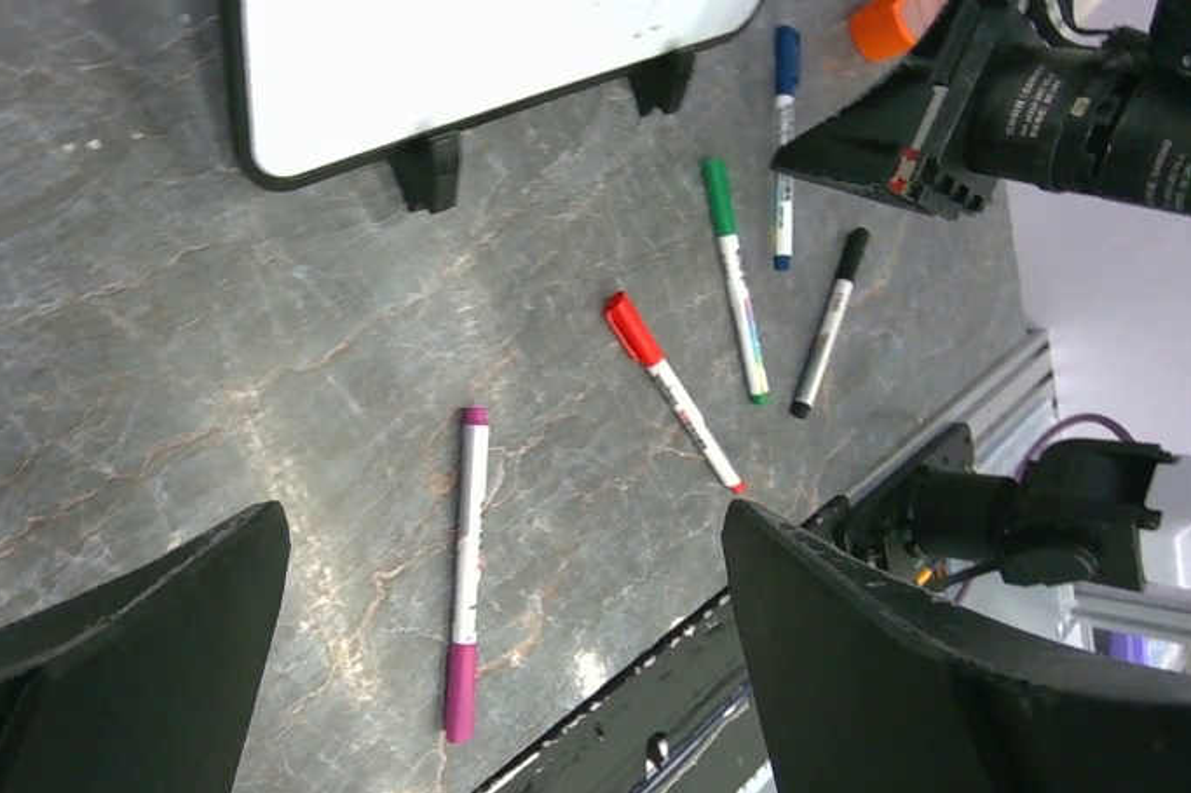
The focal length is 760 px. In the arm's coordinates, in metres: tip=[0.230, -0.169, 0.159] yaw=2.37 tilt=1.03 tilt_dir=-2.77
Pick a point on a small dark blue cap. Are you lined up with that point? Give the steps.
Small dark blue cap: at (787, 39)
Going straight down, the gripper lands at: (268, 475)
Gap right in the picture ≈ 0.307 m
Gap up in the picture ≈ 0.251 m
Picture right, in the arm's axes = (cos(yaw), sin(yaw)) = (cos(2.37), sin(2.37)) = (-0.717, 0.697)
Picture up, in the arm's axes = (-sin(yaw), cos(yaw)) = (-0.697, -0.717)
Move = gap right × picture right + gap up × picture up = 0.307 × (-0.717, 0.697) + 0.251 × (-0.697, -0.717) = (-0.395, 0.034) m
Target = tip + move = (0.230, -0.169) + (-0.395, 0.034) = (-0.165, -0.135) m
Length of the move = √((-0.395)² + 0.034²) = 0.396 m
Lined up (within 0.02 m)? 0.396 ≥ 0.02, so no
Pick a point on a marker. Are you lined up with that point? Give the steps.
Marker: at (858, 236)
Going straight down, the gripper lands at: (268, 475)
Gap right in the picture ≈ 0.387 m
Gap up in the picture ≈ 0.145 m
Picture right, in the arm's axes = (cos(yaw), sin(yaw)) = (cos(2.37), sin(2.37)) = (-0.717, 0.697)
Picture up, in the arm's axes = (-sin(yaw), cos(yaw)) = (-0.697, -0.717)
Move = gap right × picture right + gap up × picture up = 0.387 × (-0.717, 0.697) + 0.145 × (-0.697, -0.717) = (-0.379, 0.166) m
Target = tip + move = (0.230, -0.169) + (-0.379, 0.166) = (-0.149, -0.003) m
Length of the move = √((-0.379)² + 0.166²) = 0.414 m
Lined up (within 0.02 m)? 0.414 ≥ 0.02, so no
